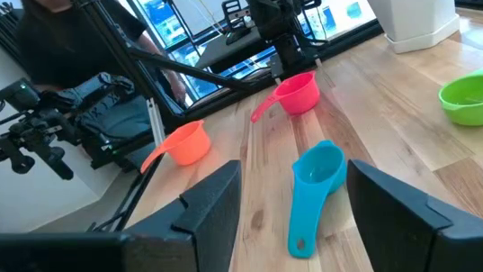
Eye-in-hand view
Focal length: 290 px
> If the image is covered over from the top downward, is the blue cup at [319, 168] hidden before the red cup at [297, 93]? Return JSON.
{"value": "no"}
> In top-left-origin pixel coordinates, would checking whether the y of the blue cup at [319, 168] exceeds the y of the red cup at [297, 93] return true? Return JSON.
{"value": "yes"}
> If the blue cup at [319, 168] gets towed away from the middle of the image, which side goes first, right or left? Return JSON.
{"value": "right"}
